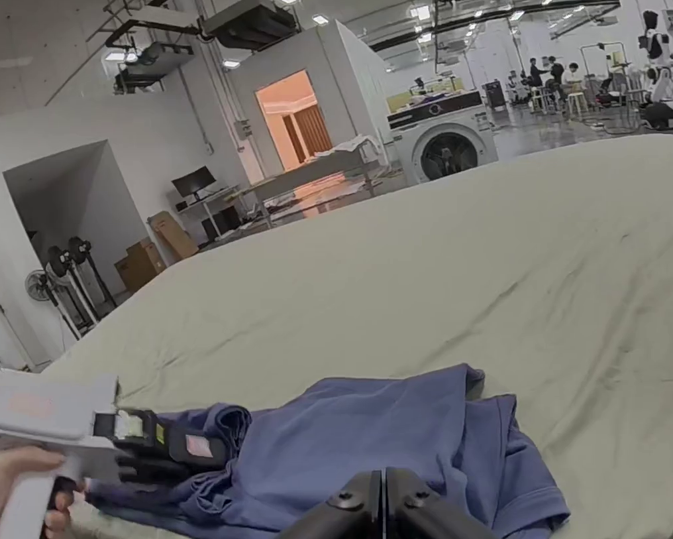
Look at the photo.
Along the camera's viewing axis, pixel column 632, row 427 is 18.6 cm out.
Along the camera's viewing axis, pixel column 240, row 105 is 716.2 cm out.
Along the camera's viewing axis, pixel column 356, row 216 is 108.2 cm out.
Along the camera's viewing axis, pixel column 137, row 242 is 570.5 cm out.
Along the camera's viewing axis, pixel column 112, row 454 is 25.2 cm out.
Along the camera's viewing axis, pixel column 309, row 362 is 44.1 cm out.
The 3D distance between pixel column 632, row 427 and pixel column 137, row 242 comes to 654.9 cm.
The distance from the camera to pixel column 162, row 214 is 584.7 cm.
